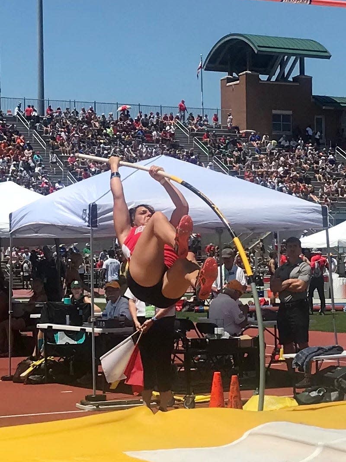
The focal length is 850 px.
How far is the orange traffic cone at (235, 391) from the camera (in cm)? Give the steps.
Opposite edges: (236, 375), (234, 408)
Real span ≈ 28.4 cm
Span in the image = √((236 − 234)² + (408 − 375)²) = 33 px
Distance = focal length × real span ÷ span in the image = 850 × 28.4 ÷ 33 = 731.5 cm
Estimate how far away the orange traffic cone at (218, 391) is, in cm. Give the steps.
Opposite edges: (217, 371), (216, 407)
Real span ≈ 31.1 cm
Span in the image = √((217 − 216)² + (407 − 371)²) = 36 px
Distance = focal length × real span ÷ span in the image = 850 × 31.1 ÷ 36 = 734.3 cm
